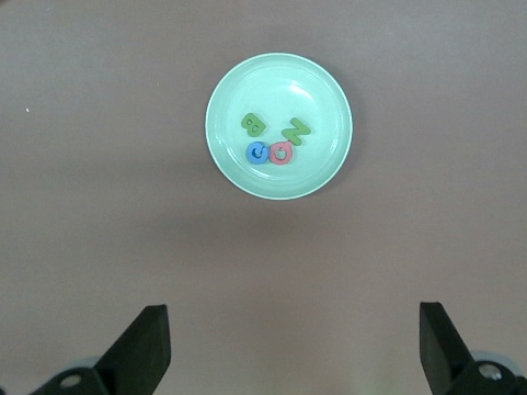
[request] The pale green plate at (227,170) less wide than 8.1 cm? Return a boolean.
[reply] False
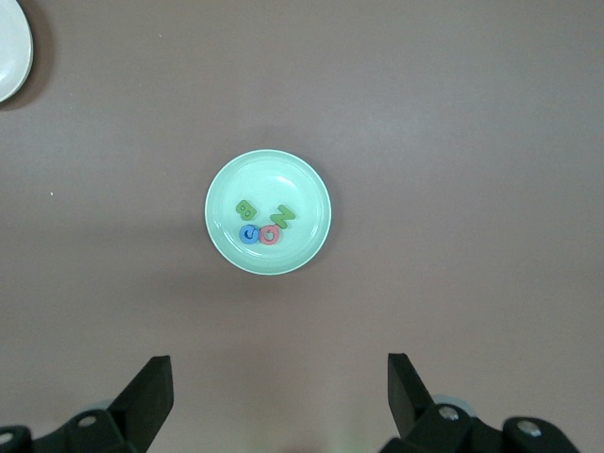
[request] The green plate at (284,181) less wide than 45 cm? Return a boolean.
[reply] True
